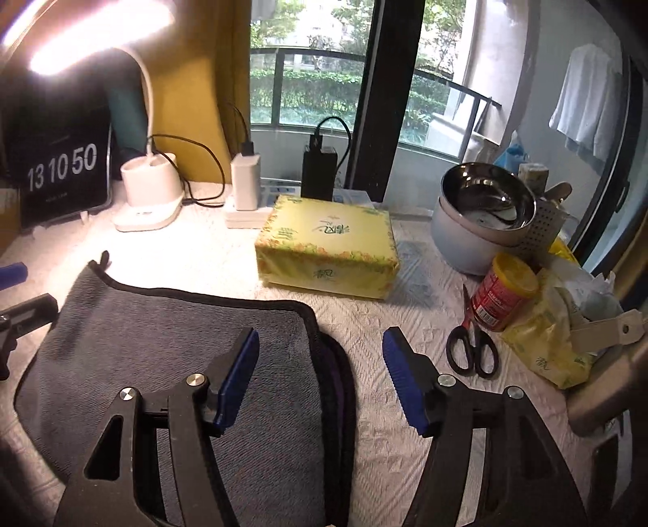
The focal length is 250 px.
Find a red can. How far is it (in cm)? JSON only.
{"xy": [509, 284], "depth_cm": 17.8}
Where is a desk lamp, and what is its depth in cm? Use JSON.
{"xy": [152, 182], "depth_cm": 26.9}
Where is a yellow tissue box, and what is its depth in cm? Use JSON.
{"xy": [311, 244], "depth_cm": 20.1}
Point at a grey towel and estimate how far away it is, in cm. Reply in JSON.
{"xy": [113, 339], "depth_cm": 14.9}
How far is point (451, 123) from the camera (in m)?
1.75
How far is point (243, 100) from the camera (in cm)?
26.5
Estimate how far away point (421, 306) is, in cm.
22.9
